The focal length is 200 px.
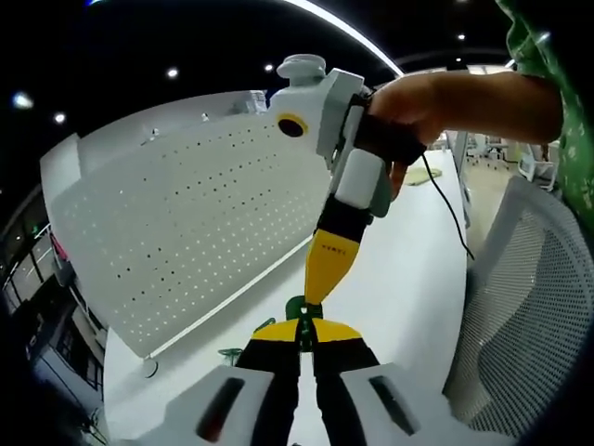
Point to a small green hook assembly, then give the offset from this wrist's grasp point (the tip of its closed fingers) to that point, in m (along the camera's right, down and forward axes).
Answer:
(299, 308), offset (0.001, 0.003, -0.003)

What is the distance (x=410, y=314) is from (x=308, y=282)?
0.21m

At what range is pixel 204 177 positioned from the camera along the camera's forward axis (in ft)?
1.14

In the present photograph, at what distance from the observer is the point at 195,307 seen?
0.34 metres

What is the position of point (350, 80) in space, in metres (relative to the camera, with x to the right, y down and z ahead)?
(0.037, -0.114, 0.117)

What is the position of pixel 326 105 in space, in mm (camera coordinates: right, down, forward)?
(17, -84, 116)

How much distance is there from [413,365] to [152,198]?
0.47 meters

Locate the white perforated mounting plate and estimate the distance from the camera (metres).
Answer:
(176, 232), 0.314 metres

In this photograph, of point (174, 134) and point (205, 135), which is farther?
point (205, 135)

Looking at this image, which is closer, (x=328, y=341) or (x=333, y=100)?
(x=328, y=341)

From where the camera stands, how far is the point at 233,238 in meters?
0.40

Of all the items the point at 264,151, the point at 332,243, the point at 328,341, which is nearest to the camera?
the point at 328,341

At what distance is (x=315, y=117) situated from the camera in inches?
5.09

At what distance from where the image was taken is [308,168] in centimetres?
55.5

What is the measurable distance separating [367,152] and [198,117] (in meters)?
3.24

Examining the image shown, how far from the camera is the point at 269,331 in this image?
8.6cm

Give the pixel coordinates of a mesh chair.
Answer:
(520, 307)

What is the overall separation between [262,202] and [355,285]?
27.6 cm

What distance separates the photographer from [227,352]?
242 mm

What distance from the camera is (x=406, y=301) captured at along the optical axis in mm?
251

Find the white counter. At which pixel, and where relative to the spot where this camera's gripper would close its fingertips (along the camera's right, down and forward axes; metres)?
(400,288), offset (0.163, 0.049, 0.157)
